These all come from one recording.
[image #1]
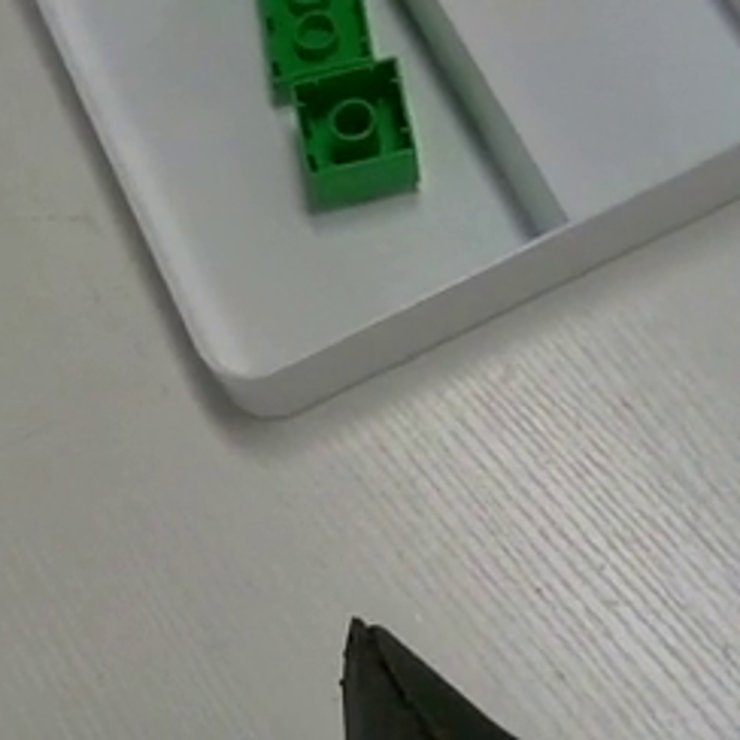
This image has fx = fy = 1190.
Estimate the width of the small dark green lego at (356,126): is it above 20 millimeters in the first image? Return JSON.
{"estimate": true}
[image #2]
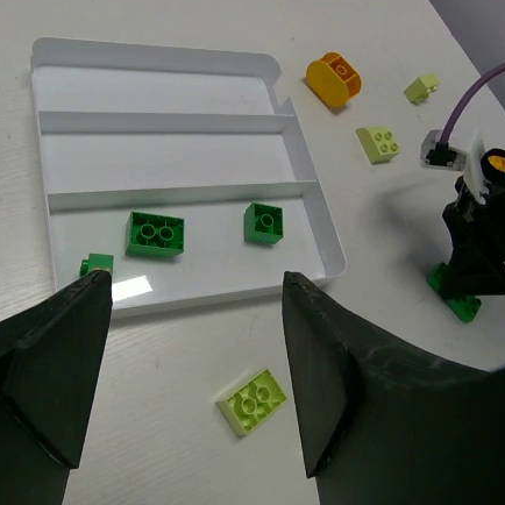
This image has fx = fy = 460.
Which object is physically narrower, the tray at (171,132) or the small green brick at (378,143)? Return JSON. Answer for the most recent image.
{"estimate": "small green brick"}
